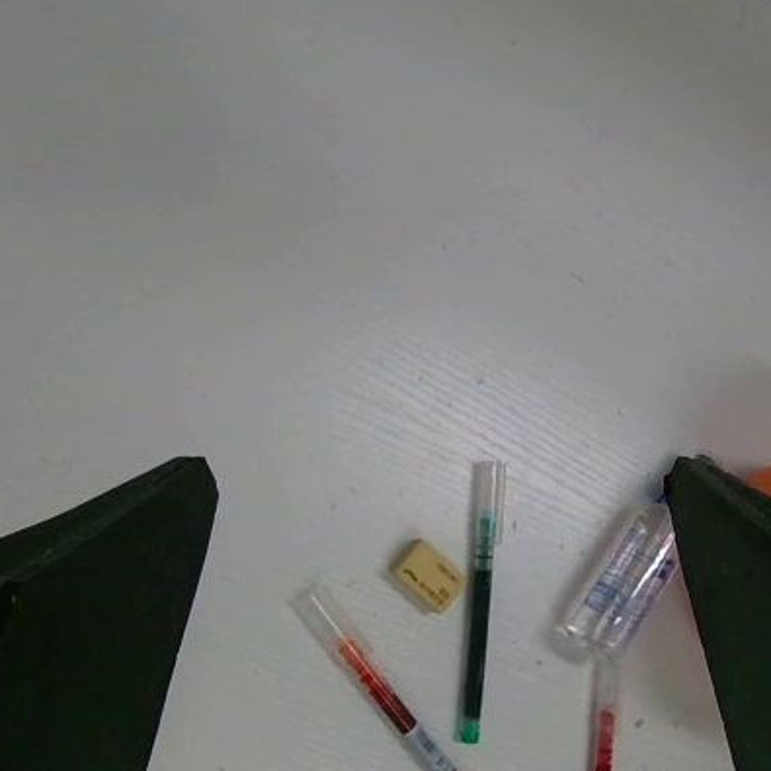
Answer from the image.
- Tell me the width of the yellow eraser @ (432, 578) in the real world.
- Roughly 2.3 cm
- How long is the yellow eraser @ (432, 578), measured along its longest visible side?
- Roughly 3.3 cm
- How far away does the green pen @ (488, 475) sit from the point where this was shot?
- Roughly 40.4 cm
